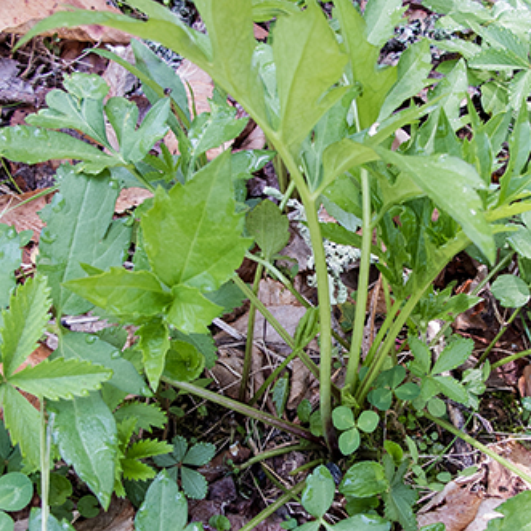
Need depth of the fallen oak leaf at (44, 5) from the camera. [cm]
65.1 cm
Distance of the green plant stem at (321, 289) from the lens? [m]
0.413 m
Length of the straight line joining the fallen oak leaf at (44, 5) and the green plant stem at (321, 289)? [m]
0.395 m
